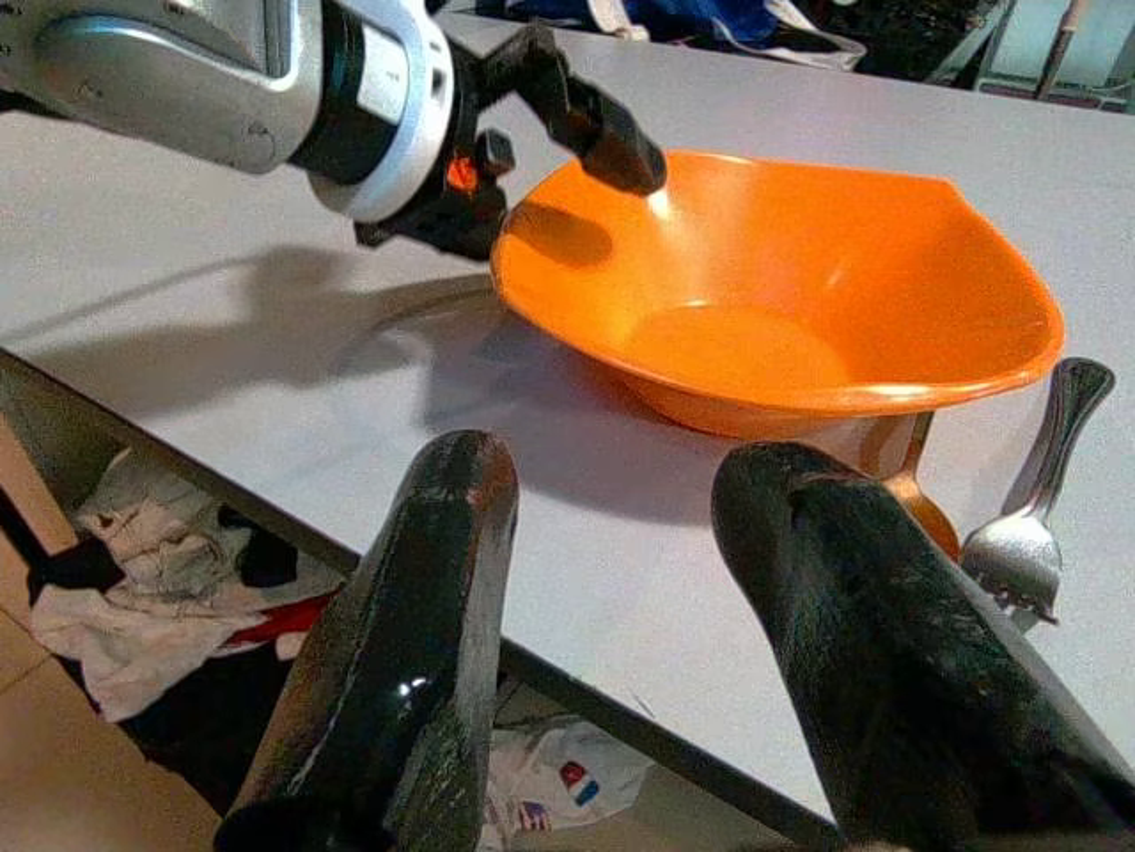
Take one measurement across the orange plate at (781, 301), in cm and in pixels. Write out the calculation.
Physical span ≈ 17.8 cm
Edges: (493, 271), (1061, 331)
Span in pixels = √((1061 − 493)² + (331 − 271)²) = 571 px
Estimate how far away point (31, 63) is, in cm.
17.2
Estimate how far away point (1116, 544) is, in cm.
21.0
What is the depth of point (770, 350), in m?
0.295
